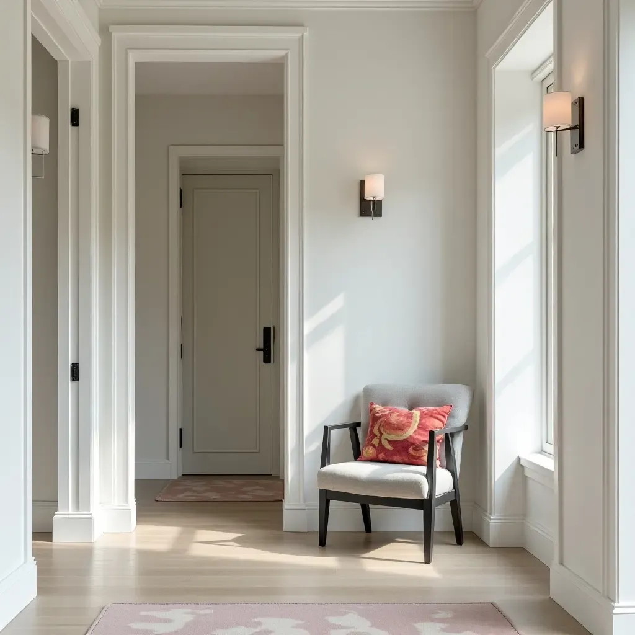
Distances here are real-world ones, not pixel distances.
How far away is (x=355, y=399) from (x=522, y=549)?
45.3 inches

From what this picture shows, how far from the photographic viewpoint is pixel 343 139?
4.03 m

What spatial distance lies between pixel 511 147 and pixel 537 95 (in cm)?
30

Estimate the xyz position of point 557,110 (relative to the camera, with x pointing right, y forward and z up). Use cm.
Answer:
(89, 269, 77)

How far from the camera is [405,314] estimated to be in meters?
4.06

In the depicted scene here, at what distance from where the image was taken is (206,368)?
5711 mm

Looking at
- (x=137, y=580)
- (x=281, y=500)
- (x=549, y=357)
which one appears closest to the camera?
(x=137, y=580)

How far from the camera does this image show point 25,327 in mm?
2920

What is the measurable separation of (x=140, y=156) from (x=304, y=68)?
1.91 m

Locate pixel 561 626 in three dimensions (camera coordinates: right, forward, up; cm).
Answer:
(88, 264, -112)

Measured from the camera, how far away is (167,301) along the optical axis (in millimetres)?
5449

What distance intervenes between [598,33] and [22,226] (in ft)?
7.47

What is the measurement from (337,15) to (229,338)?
2616mm

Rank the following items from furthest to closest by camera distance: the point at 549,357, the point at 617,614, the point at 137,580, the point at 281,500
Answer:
the point at 281,500
the point at 549,357
the point at 137,580
the point at 617,614

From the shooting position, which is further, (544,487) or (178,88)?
(178,88)

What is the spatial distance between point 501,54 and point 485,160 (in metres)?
0.54

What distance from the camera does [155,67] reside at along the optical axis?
186 inches

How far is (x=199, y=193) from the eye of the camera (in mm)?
5707

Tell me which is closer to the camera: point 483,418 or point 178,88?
point 483,418

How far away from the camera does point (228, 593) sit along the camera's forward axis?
3.00 meters

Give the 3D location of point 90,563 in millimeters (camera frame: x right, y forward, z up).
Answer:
(-1065, 3412, -1155)

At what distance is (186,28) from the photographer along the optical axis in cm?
397

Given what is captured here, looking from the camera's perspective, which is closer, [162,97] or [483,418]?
[483,418]
